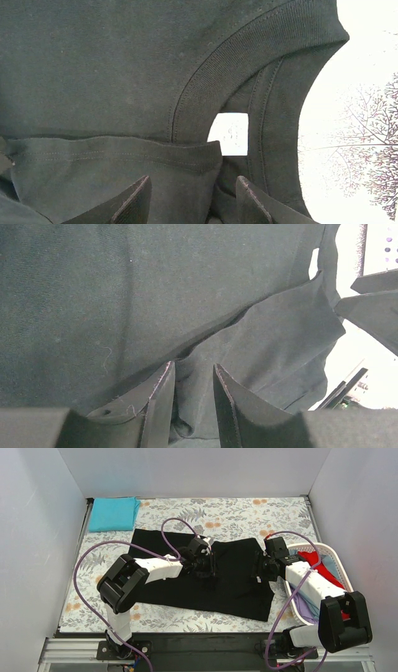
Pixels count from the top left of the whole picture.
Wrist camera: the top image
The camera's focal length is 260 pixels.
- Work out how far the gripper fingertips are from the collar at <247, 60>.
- 8.1 centimeters
